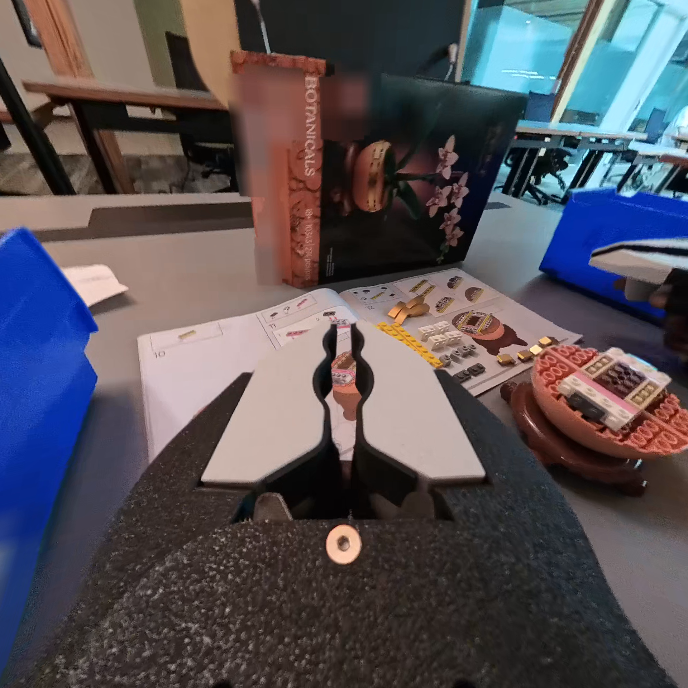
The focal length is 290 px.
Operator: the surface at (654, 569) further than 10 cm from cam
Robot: Yes
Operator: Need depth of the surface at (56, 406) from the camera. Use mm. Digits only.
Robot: 150
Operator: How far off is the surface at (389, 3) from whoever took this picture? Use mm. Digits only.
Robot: 319
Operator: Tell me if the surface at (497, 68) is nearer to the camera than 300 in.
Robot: Yes
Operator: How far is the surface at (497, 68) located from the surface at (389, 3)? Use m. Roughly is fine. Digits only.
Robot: 5.35
